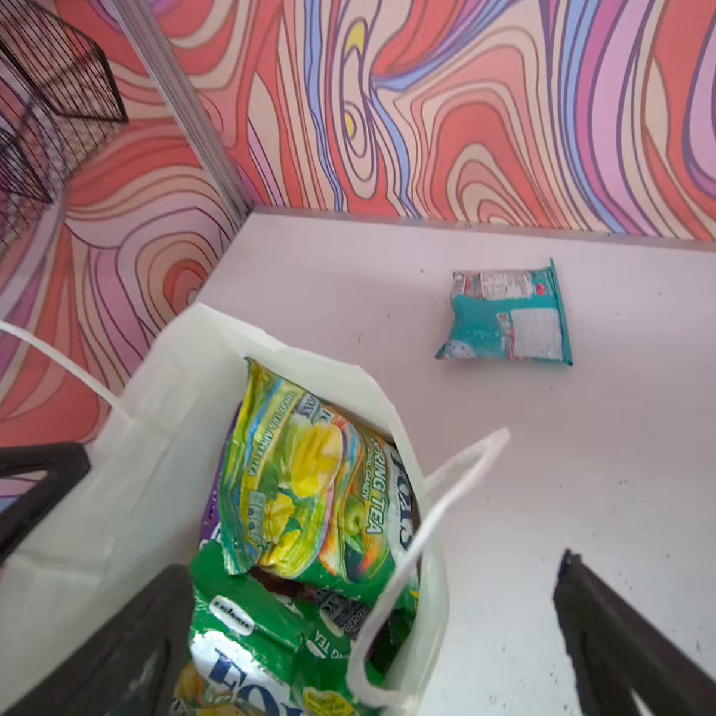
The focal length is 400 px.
In a left-right flipped copy of this picture, which side would the flat teal foil packet seen at <505, 317> be on relative to the yellow-green packet seen at <308, 484>, right or left?
Answer: Left.
Ranking the objects by how close they appear to the image's bottom edge, closest first, does the flat teal foil packet seen at <505, 317> rank above the yellow-green packet seen at <308, 484>?
Answer: No.
Looking from the bottom of the picture upward, is the flat teal foil packet seen at <505, 317> seen later than the yellow-green packet seen at <308, 484>?
Answer: Yes.
Suppose we store range-from-camera for the yellow-green packet seen at <308, 484> and the flat teal foil packet seen at <505, 317>. Which gets the maximum of the two ranges, the yellow-green packet seen at <308, 484> or the flat teal foil packet seen at <505, 317>?
Answer: The flat teal foil packet.
Going sideways from the left border of the picture to the flat teal foil packet seen at <505, 317>, would the path cross the yellow-green packet seen at <308, 484>'s horizontal position?
Answer: Yes.
